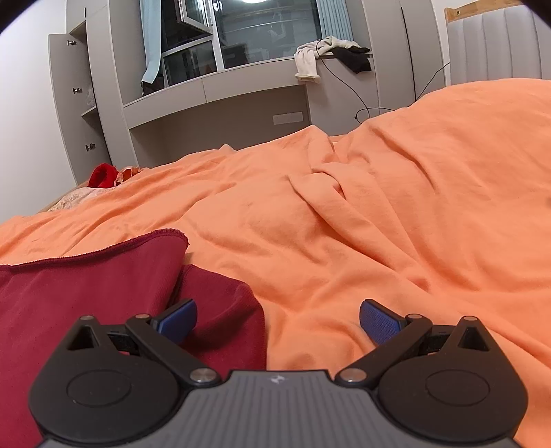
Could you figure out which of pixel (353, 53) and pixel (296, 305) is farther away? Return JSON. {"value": "pixel (353, 53)"}
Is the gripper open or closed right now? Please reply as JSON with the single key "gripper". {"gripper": "open"}
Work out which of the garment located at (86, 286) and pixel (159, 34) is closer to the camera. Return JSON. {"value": "garment located at (86, 286)"}
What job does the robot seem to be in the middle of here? Handling cloth on a bed
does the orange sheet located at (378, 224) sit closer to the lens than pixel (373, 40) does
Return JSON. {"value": true}
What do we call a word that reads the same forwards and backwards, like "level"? It is called a palindrome.
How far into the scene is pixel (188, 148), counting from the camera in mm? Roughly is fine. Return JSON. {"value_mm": 2135}
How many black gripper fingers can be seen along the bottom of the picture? Two
